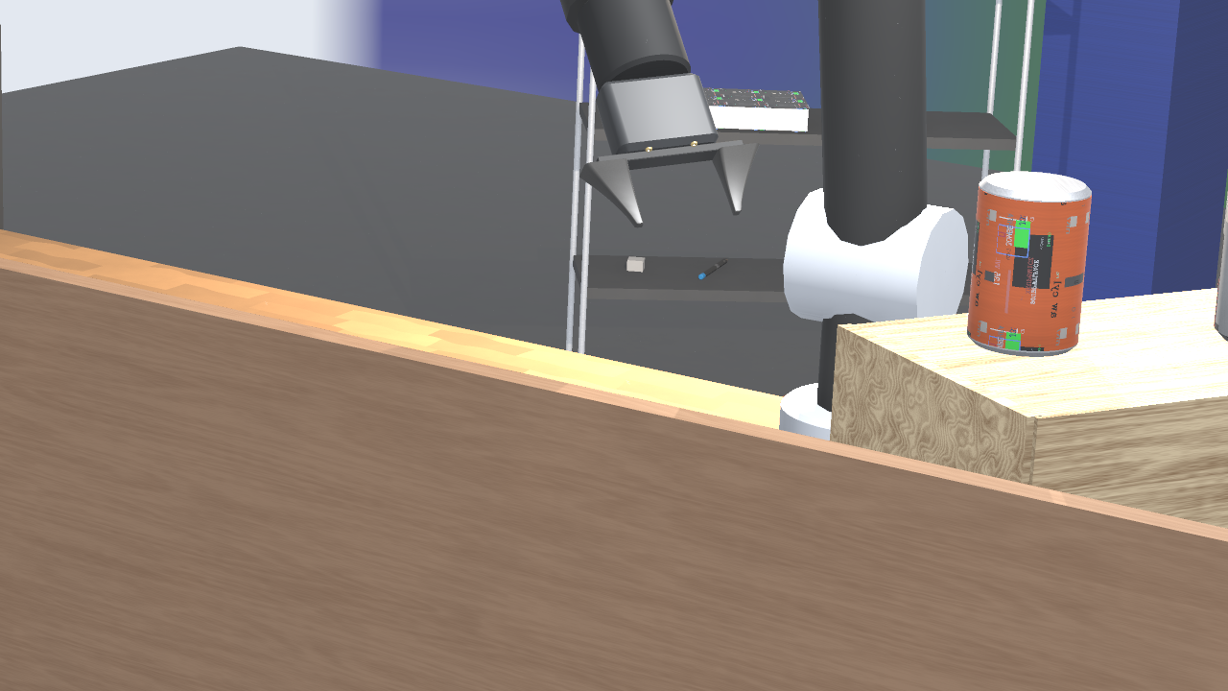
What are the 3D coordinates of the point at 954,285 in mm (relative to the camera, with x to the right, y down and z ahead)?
(273, -48, 2344)

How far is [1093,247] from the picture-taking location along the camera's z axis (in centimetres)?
460.6

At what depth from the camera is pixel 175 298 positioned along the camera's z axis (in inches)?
72.91

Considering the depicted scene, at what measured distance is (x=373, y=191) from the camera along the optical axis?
257.44 inches

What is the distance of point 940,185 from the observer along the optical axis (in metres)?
6.86

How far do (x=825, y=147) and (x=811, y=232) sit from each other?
0.241ft

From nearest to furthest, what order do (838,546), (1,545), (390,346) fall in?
(838,546), (390,346), (1,545)

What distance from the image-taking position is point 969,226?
6.48 metres

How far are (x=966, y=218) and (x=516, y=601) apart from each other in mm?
4902

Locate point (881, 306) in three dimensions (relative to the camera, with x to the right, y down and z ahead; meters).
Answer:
(0.210, -0.031, 2.296)

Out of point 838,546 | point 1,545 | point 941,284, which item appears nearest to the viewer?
point 838,546

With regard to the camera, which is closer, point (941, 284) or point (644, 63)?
point (644, 63)

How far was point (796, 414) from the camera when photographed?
2345 millimetres

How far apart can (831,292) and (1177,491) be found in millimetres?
516

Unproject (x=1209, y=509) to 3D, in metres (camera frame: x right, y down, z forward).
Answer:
(0.381, 0.105, 1.867)

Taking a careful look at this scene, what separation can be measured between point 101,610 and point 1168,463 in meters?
0.70

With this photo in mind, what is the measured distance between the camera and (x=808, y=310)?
2.34m

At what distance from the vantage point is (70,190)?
6415 millimetres

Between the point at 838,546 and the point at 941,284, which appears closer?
the point at 838,546

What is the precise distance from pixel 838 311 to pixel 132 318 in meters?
0.68

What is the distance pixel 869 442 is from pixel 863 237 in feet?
1.24

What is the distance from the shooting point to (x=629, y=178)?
6.636ft
